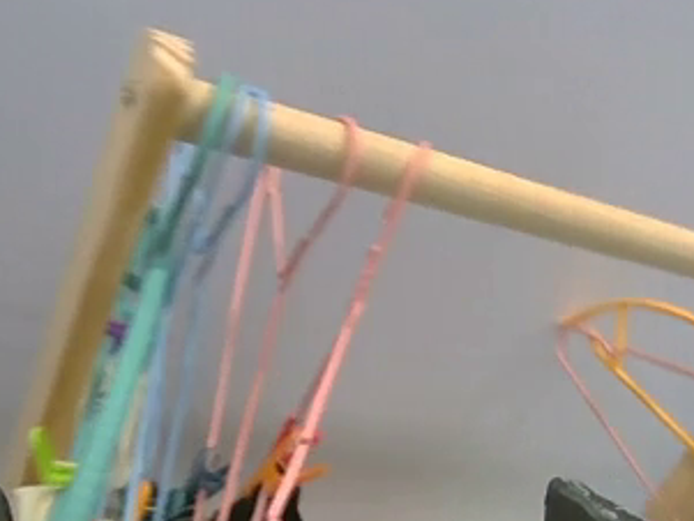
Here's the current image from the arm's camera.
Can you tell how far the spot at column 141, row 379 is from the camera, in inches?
about 13.6in
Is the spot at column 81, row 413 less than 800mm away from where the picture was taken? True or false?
true
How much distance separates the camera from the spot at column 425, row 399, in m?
about 0.836m
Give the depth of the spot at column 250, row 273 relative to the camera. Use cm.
about 71.4cm
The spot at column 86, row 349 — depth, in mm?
about 426mm
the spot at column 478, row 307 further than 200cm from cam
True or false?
false
